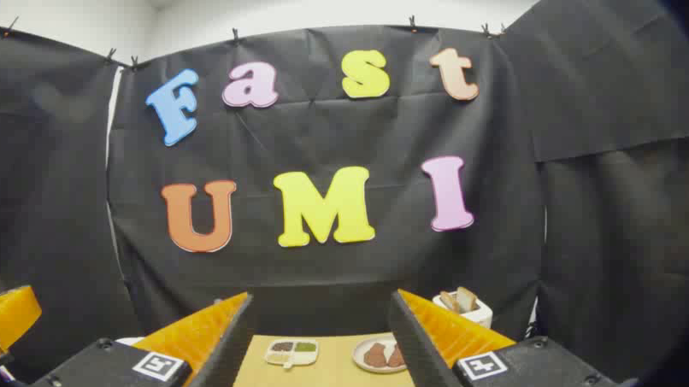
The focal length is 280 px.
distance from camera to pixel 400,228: 97.7 centimetres
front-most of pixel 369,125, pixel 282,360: pixel 282,360
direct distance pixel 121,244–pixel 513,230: 159.8 centimetres
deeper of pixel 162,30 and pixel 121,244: pixel 162,30
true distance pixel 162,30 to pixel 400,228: 218.0 centimetres
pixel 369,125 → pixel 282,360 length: 97.4 centimetres
